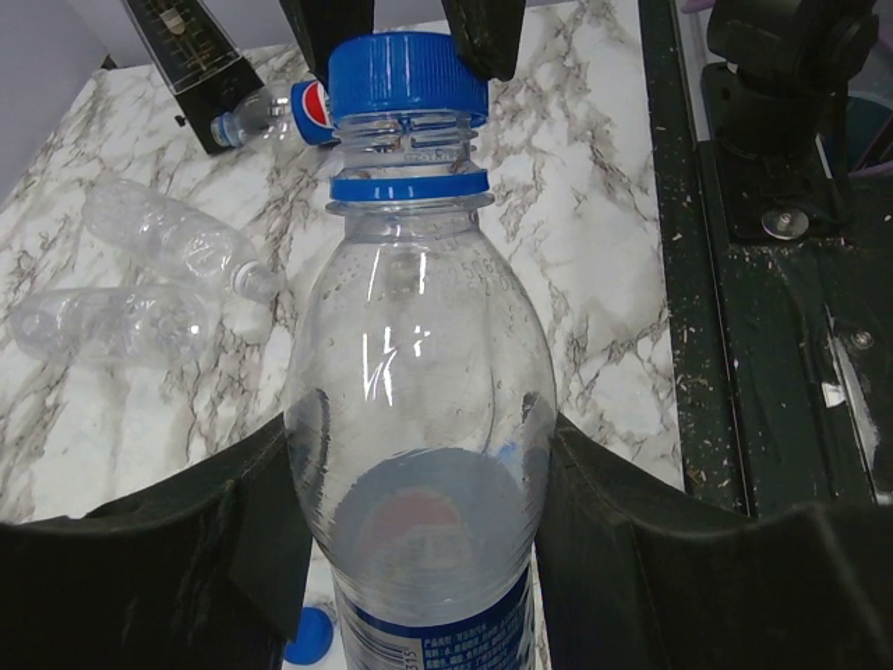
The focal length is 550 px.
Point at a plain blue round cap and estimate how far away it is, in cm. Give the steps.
Location: (385, 70)
Edge pixels: (330, 76), (478, 79)
Size in the image = √((478 - 330)² + (79 - 76)²) = 148 px
Physical size ≈ 2.5 cm
Distance from the camera = focal length × physical size / size in the image = 550 × 2.5 / 148 = 9.3 cm
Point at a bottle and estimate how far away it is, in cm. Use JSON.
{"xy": [420, 390], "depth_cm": 9.7}
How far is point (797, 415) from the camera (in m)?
0.326
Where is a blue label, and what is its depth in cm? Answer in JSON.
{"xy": [494, 641], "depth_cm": 11.3}
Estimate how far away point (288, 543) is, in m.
0.108
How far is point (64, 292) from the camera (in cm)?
43.5
